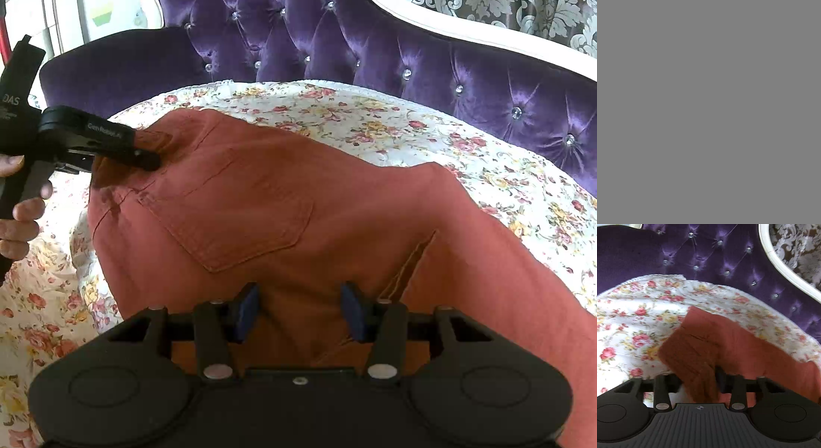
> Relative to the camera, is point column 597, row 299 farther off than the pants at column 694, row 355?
Yes.
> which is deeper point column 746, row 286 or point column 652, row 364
Point column 746, row 286 is more distant.
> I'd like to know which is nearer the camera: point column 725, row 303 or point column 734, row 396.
The nearer one is point column 734, row 396.
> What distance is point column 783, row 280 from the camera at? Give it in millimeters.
Roughly 381mm from the viewpoint.
